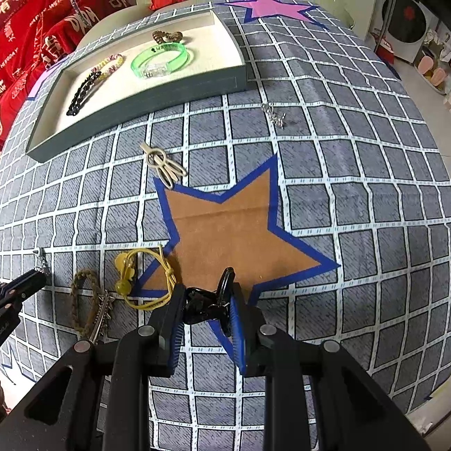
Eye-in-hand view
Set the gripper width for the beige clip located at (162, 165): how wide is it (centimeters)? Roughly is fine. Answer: 2
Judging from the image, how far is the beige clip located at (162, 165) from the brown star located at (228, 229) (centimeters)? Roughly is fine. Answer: 8
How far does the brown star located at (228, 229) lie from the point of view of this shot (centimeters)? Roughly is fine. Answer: 16
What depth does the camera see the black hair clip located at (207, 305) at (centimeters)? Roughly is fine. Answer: 12
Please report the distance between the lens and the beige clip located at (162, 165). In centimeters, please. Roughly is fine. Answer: 18
